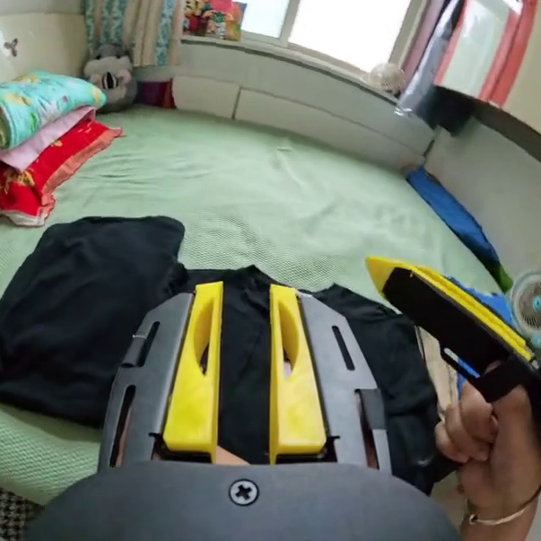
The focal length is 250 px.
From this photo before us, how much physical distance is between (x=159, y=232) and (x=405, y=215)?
4.229 ft

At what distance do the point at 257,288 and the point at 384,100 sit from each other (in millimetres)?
2008

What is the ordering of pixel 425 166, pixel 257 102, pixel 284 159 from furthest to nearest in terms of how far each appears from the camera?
1. pixel 425 166
2. pixel 257 102
3. pixel 284 159

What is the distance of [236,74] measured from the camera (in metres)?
1.52

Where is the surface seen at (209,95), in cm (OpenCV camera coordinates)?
(-41.7, -129.9, 159.8)

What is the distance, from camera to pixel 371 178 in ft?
5.26

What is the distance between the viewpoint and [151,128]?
1.26m

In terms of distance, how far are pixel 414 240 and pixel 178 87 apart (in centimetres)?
183.5

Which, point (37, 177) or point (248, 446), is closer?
point (248, 446)

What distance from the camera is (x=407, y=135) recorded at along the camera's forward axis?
187.4 centimetres

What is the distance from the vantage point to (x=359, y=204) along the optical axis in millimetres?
1208

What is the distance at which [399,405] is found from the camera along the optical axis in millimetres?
495

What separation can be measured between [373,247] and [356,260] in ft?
0.53

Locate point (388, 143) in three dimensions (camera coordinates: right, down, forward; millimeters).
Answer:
(1023, -1106, 1934)

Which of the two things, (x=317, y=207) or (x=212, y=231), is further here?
(x=317, y=207)

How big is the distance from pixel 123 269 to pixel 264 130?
159.2cm

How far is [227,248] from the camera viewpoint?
0.69 meters

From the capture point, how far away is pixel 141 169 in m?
0.91

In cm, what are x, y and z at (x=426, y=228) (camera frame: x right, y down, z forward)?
(90.3, -26.4, 131.5)

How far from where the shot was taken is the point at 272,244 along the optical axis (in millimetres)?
761

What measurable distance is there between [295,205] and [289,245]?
274mm

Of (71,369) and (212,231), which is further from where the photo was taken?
(212,231)

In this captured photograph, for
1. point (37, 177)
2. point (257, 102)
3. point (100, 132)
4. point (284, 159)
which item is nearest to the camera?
point (37, 177)
